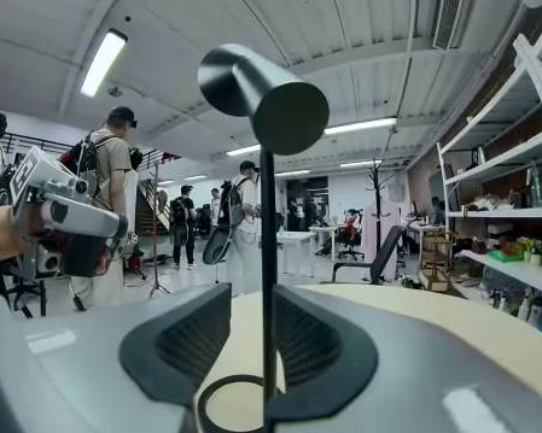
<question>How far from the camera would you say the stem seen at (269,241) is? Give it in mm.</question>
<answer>about 124 mm</answer>
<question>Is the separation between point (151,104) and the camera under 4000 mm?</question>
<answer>yes</answer>
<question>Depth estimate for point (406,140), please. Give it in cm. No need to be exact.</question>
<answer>about 402 cm</answer>
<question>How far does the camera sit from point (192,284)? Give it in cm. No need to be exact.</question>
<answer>about 259 cm</answer>
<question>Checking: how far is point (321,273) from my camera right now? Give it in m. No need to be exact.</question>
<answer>about 3.37 m</answer>
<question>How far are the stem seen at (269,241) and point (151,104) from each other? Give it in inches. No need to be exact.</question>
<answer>about 137 in</answer>
